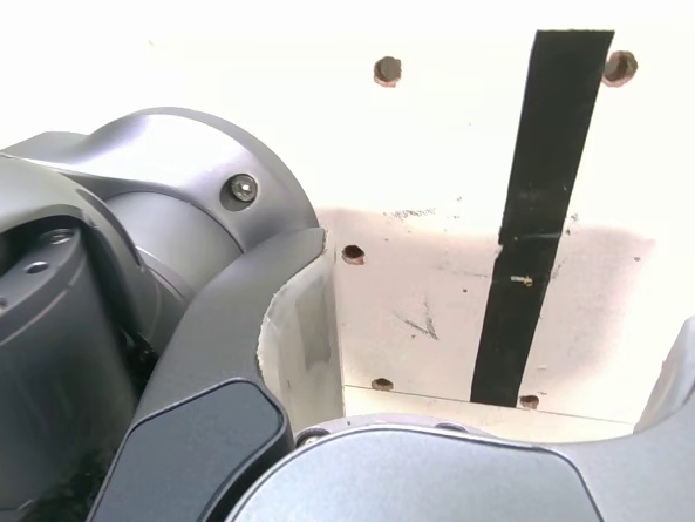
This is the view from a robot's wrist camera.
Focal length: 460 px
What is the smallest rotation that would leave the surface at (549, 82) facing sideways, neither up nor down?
About 89 degrees
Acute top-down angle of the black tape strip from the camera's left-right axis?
About 89 degrees
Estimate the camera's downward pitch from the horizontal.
About 57 degrees
